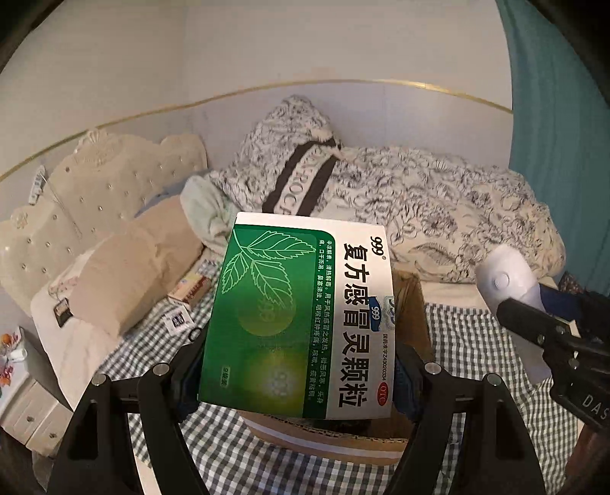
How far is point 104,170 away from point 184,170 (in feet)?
1.921

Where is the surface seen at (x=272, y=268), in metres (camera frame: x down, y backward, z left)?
(0.003, -0.095, 0.010)

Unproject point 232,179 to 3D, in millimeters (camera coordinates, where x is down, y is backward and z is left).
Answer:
(-252, -673, 194)

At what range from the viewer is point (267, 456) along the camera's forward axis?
0.257m

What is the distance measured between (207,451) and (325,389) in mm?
343

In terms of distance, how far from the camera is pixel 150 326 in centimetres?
46.4

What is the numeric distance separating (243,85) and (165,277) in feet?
4.227

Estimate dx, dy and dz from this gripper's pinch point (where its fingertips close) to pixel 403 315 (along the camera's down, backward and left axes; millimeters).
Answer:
(66, -266, -202)

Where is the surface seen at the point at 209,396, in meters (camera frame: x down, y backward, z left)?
(0.049, -0.070, 0.031)

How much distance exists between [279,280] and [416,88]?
4.195 feet

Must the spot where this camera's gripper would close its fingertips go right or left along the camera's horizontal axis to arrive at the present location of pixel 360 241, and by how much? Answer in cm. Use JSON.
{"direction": "right", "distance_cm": 2.9}

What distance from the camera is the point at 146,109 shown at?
40.95 inches

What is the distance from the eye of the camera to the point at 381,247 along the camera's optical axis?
4.03 inches

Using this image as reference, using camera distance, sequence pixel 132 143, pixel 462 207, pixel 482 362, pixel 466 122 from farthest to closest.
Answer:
pixel 132 143 → pixel 466 122 → pixel 462 207 → pixel 482 362

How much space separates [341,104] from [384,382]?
51.52 inches

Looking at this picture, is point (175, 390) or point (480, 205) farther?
point (480, 205)

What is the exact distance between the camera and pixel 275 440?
0.245 m

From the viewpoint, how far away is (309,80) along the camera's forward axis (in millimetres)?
1005

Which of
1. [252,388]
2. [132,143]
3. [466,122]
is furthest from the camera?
[132,143]

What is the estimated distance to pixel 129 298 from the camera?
0.440 meters

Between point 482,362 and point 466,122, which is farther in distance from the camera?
point 466,122

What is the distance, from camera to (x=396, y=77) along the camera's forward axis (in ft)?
2.700

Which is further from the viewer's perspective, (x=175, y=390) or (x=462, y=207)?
(x=462, y=207)

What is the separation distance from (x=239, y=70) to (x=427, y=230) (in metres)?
1.439

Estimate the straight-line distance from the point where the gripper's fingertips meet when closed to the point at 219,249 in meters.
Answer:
0.641

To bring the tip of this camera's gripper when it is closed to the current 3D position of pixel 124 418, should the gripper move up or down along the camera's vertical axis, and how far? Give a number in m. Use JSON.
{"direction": "down", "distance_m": 0.023}

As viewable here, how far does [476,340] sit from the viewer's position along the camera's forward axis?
37.6 cm
